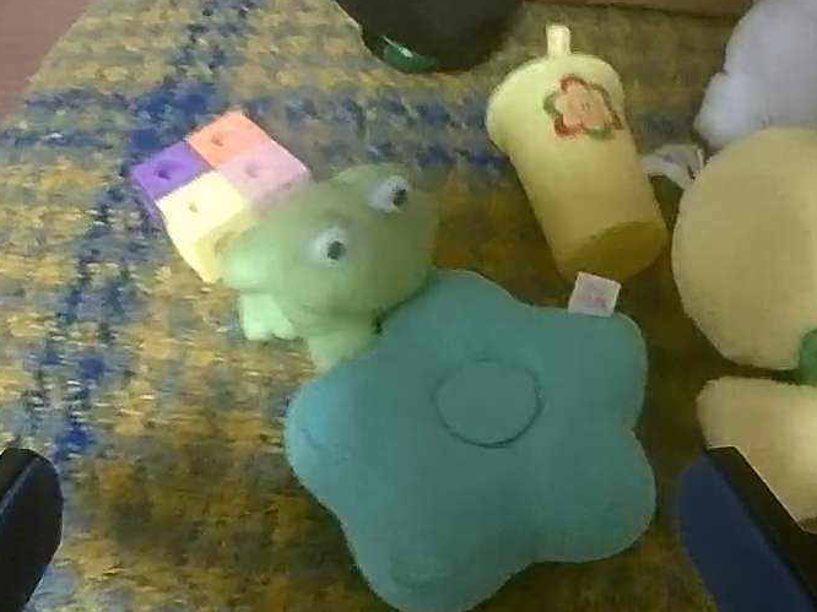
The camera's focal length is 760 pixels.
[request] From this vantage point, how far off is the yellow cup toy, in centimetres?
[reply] 19.6 cm
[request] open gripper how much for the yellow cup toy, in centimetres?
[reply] 3.2 cm
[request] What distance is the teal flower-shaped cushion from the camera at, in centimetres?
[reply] 14.6 cm
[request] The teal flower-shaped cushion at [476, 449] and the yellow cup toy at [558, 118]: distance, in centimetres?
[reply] 9.4 cm
